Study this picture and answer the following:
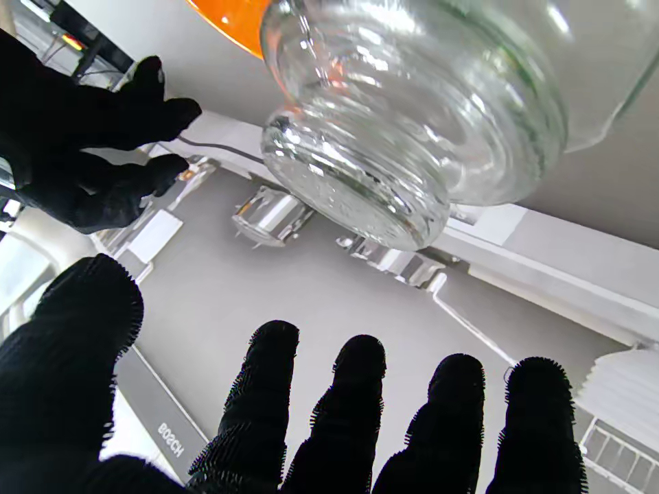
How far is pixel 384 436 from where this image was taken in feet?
1.20

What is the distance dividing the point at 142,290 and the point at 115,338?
1.884 feet

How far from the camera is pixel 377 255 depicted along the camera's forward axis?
468 millimetres

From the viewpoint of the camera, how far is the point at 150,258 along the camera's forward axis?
2.010 feet

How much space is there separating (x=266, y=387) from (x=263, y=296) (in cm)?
39.2

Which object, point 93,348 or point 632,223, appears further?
point 632,223

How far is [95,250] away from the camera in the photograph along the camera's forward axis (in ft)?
2.26

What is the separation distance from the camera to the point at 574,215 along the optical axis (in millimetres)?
405

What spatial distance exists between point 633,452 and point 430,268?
234 millimetres

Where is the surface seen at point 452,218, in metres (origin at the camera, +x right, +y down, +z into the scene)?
(0.151, -0.034, 0.467)

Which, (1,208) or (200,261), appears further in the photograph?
(1,208)

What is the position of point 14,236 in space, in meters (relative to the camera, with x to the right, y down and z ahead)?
(-0.705, -0.024, 0.814)

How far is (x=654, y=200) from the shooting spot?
31.5cm

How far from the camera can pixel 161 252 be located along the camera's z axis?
0.61 m

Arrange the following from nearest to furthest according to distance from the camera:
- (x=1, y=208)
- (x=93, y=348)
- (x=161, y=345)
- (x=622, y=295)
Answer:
1. (x=93, y=348)
2. (x=622, y=295)
3. (x=161, y=345)
4. (x=1, y=208)

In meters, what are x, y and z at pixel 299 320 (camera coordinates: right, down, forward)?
(-0.037, 0.091, 0.459)

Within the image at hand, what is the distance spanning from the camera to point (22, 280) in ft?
2.37

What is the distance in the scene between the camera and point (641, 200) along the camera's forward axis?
326 millimetres

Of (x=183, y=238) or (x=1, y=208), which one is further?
(x=1, y=208)

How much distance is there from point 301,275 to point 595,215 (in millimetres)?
330

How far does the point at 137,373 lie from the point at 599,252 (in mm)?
571

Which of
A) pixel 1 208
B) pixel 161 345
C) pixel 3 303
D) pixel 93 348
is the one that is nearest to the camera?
pixel 93 348

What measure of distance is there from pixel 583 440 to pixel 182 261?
21.11 inches
